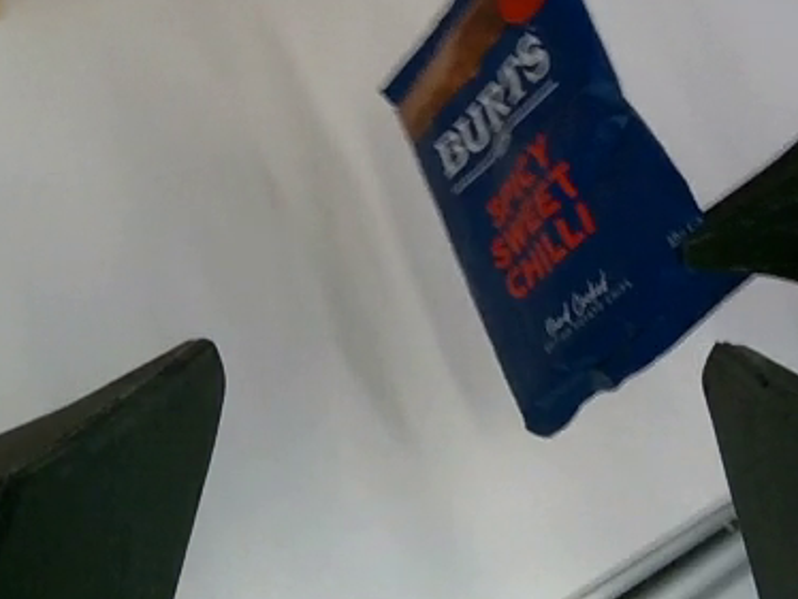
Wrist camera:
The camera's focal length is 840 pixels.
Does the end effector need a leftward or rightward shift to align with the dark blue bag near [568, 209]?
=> right
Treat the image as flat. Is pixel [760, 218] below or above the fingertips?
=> above
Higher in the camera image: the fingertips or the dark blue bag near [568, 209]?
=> the dark blue bag near [568, 209]
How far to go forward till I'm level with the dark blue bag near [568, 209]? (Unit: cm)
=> 14.3
